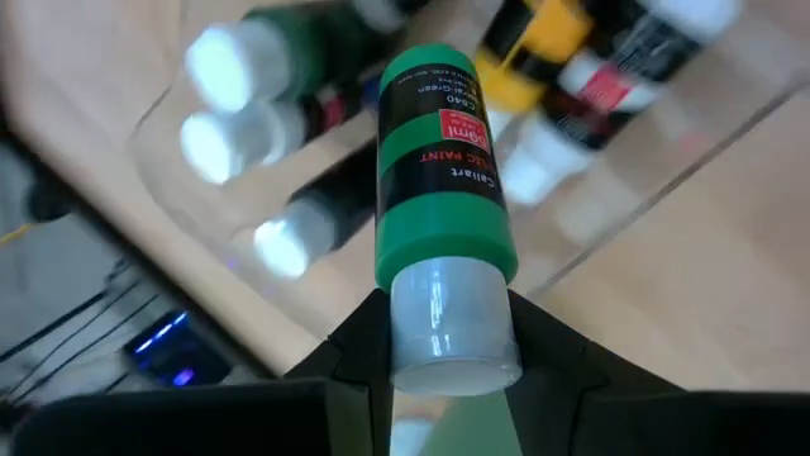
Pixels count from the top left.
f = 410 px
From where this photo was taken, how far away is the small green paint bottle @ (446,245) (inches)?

I'd say 3.4 inches.

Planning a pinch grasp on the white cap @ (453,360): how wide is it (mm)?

Probably around 24 millimeters.

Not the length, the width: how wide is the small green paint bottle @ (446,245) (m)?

Looks like 0.031 meters.

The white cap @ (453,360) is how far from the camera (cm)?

7.5 centimeters.

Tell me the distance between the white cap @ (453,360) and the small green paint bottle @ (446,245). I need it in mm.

Looks like 24 millimeters.

